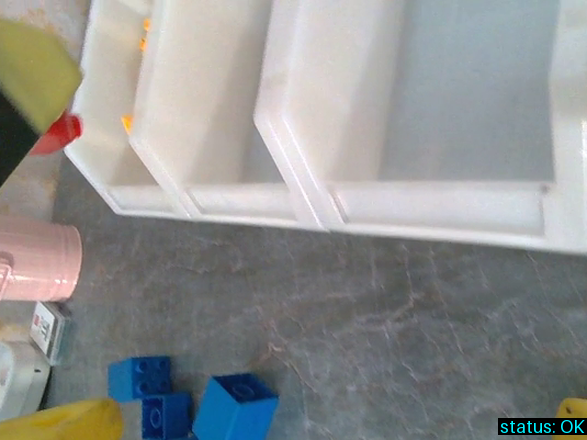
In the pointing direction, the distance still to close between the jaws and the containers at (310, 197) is 13.0 centimetres.
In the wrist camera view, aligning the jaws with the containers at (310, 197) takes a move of 1.3 centimetres left and 0.8 centimetres up.
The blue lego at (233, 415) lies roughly 17.1 centimetres from the fingertips.
